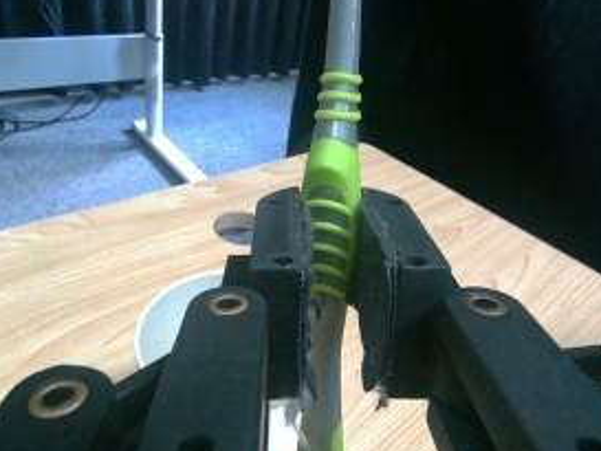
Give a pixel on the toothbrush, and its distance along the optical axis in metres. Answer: (329, 188), 0.10 m
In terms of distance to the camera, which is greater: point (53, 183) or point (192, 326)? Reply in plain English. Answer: Point (53, 183), I'd say.
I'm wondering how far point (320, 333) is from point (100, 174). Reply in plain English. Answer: Somewhere around 1.56 m.
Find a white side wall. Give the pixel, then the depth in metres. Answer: This image doesn't seem to have a white side wall in it.
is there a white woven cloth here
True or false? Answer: False.
